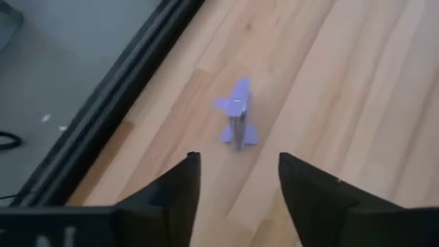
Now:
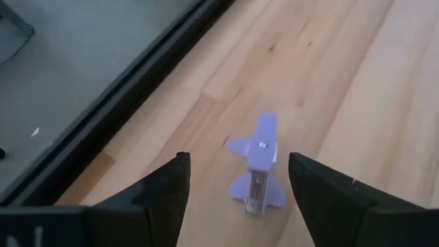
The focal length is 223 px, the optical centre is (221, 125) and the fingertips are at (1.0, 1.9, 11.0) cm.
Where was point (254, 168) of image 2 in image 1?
[231, 116]
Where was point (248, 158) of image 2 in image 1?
[228, 111]
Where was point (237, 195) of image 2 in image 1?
[226, 139]
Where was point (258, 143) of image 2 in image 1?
[235, 99]
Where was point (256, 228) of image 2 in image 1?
[238, 162]
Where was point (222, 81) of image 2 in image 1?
[211, 57]
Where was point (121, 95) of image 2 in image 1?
[130, 79]
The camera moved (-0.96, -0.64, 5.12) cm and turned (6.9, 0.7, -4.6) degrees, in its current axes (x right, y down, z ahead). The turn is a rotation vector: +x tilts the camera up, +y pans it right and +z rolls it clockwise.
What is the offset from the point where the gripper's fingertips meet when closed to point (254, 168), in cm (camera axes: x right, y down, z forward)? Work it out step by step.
In image 1: (231, 116)
Lens distortion: small
Without the rotation = (231, 116) rotated by (-6.9, -0.7, 4.6) degrees = (228, 144)
Parallax in x = 228 - 254 = -26 px
Pixels from centre = 228 - 221 = 7 px
Depth = (focal length * move right - pixels from centre * move ahead) / parallax = (223 * (-0.96) - 7 * 5.12) / (-26) = (-214.08 - 35.84) / (-26) = -249.92 / (-26) = 9.6 cm
Right of the camera = (x - centre x) * depth / focal length = (254 - 221) * 9.6 / 223 = 1.4 cm
Down from the camera = (y - centre y) * depth / focal length = (168 - 125) * 9.6 / 223 = 1.9 cm
Offset = (right, down, depth) - fingertips = (1.4, 1.9, 9.6) - (1.0, 1.9, 11.0) = (0.4, 0.0, -1.4) cm
Between the fingers? yes
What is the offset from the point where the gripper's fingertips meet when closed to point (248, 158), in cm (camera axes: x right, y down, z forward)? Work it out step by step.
In image 1: (228, 111)
Lens distortion: small
Without the rotation = (228, 111) rotated by (-6.9, -0.7, 4.6) degrees = (225, 138)
Parallax in x = 225 - 248 = -23 px
Pixels from centre = 225 - 221 = 4 px
Depth = (focal length * move right - pixels from centre * move ahead) / parallax = (223 * (-0.96) - 4 * 5.12) / (-23) = (-214.08 - 20.48) / (-23) = -234.56 / (-23) = 10.2 cm
Right of the camera = (x - centre x) * depth / focal length = (248 - 221) * 10.2 / 223 = 1.2 cm
Down from the camera = (y - centre y) * depth / focal length = (158 - 125) * 10.2 / 223 = 1.5 cm
Offset = (right, down, depth) - fingertips = (1.2, 1.5, 10.2) - (1.0, 1.9, 11.0) = (0.2, -0.4, -0.8) cm
Between the fingers? yes
